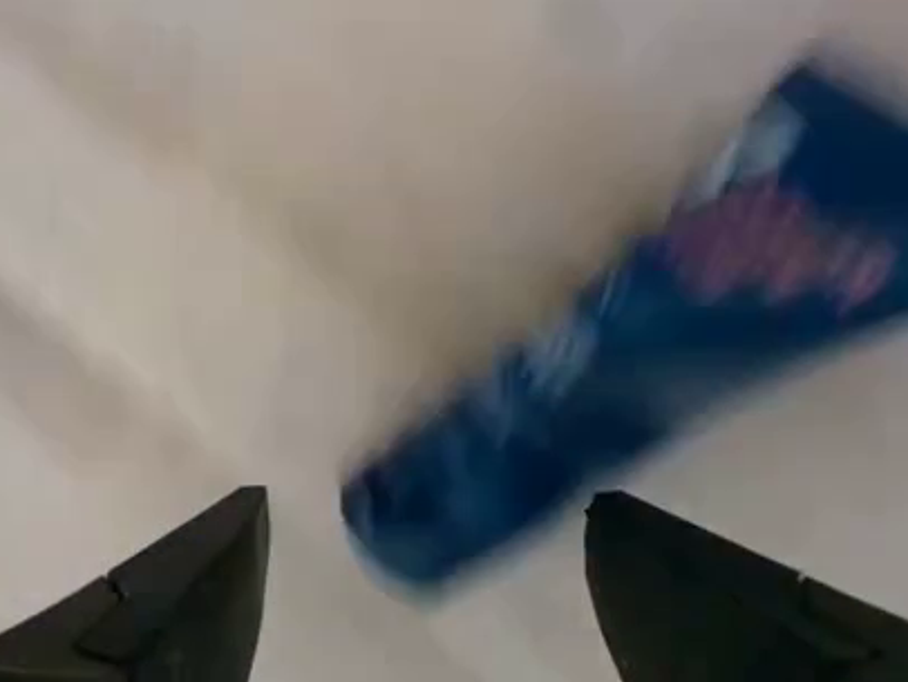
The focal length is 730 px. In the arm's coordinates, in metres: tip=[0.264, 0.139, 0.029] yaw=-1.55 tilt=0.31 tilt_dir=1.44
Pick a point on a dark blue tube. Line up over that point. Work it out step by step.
Dark blue tube: pixel (683, 298)
Spot straight below the gripper: (432, 493)
Offset right in the picture: about 0.033 m
Offset up in the picture: about 0.033 m
Picture right, in the arm's axes = (cos(yaw), sin(yaw)) = (cos(-1.55), sin(-1.55)) = (0.021, -1.000)
Picture up, in the arm's axes = (-sin(yaw), cos(yaw)) = (1.000, 0.021)
Move = offset right * picture right + offset up * picture up = 0.033 * (0.021, -1.000) + 0.033 * (1.000, 0.021) = (0.034, -0.032) m
Goal = tip + move = (0.264, 0.139) + (0.034, -0.032) = (0.298, 0.107) m
Length of the move = sqrt(0.034^2 + (-0.032)^2) = 0.047 m
Lined up already (within 0.02 m)? 0.047 >= 0.02, so no
